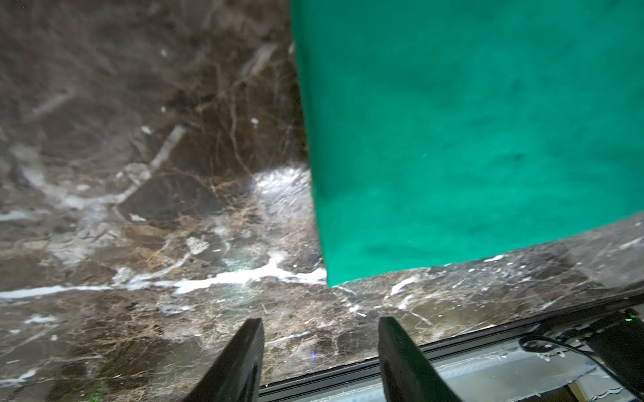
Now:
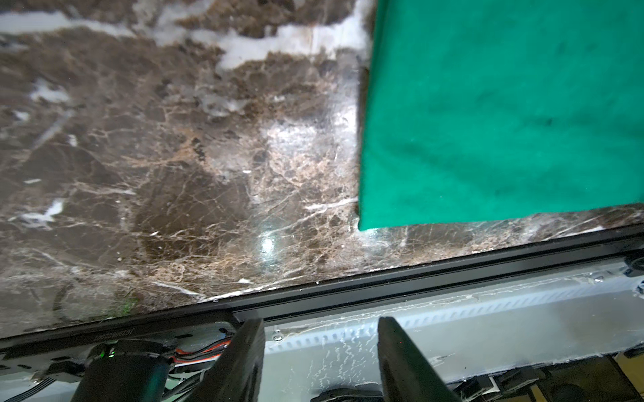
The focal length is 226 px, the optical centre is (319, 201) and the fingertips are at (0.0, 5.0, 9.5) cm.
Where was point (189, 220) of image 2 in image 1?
[149, 365]
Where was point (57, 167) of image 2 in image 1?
[37, 352]
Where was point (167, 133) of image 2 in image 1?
[133, 325]
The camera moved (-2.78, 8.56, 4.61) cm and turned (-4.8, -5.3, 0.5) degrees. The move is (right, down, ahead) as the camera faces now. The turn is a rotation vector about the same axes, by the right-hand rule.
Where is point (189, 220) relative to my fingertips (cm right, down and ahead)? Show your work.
Match in image 1: (149, 365)
Lens distortion: small, but non-square pixels can throw off triangulation
Depth ~ 13.4 cm
Right of the camera = (x - centre x) * depth / focal length = (189 - 319) * 13.4 / 226 = -7.7 cm
Down from the camera = (y - centre y) * depth / focal length = (220 - 201) * 13.4 / 226 = 1.1 cm
From the fingertips = (right, down, depth) - fingertips = (-7.7, 1.1, 13.4) - (0.0, 5.0, 9.5) = (-7.7, -3.9, 3.9) cm
If I closed now, would that point be between the fingertips? no
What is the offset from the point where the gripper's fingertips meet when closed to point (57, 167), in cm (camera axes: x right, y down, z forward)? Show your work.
Match in image 1: (37, 352)
Lens distortion: small, but non-square pixels can throw off triangulation
Depth ~ 10.4 cm
Right of the camera = (x - centre x) * depth / focal length = (57 - 319) * 10.4 / 226 = -12.1 cm
Down from the camera = (y - centre y) * depth / focal length = (167 - 201) * 10.4 / 226 = -1.6 cm
From the fingertips = (right, down, depth) - fingertips = (-12.1, -1.6, 10.4) - (0.0, 5.0, 9.5) = (-12.1, -6.6, 0.9) cm
If I closed now, would that point be between the fingertips? no
